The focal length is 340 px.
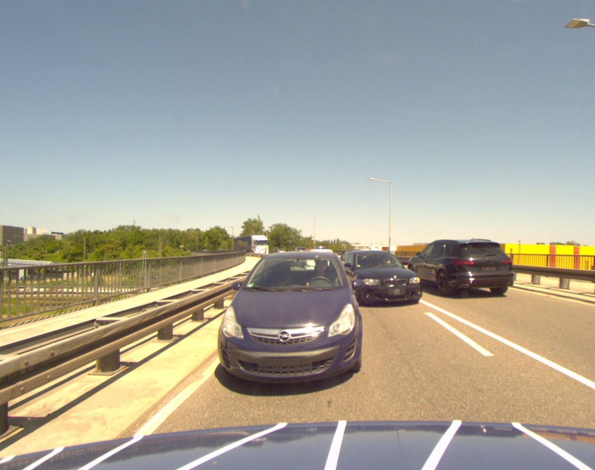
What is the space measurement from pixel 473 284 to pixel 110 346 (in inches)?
307

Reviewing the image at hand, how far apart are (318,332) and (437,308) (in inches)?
228

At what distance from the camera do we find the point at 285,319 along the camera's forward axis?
3.77 meters

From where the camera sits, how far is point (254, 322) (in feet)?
12.4

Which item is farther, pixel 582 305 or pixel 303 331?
pixel 582 305

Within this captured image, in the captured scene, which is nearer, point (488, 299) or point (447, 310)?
point (447, 310)

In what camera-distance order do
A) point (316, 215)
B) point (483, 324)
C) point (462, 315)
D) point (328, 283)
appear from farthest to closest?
1. point (316, 215)
2. point (462, 315)
3. point (483, 324)
4. point (328, 283)

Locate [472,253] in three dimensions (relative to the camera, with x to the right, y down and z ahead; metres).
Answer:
(4.68, 0.49, 8.44)

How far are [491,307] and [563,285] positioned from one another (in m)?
3.33

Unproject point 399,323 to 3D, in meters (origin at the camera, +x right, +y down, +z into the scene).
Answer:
(2.20, 1.89, 6.90)

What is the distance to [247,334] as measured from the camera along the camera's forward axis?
3591 millimetres

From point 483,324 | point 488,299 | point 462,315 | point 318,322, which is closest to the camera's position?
point 318,322

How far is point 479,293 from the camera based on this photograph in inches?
318

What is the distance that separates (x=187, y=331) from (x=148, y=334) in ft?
6.91

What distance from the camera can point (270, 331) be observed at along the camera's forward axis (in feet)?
11.6

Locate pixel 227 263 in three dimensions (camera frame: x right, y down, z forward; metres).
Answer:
(-3.89, 1.68, 20.51)

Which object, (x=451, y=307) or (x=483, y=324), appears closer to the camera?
(x=483, y=324)

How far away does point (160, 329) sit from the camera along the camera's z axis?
4.80 metres

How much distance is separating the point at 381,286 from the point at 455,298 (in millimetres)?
2356

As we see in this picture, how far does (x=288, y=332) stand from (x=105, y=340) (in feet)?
6.72

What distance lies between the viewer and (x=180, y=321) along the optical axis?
528cm

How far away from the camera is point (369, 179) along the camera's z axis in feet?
117

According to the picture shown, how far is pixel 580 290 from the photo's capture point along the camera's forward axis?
9.86 metres
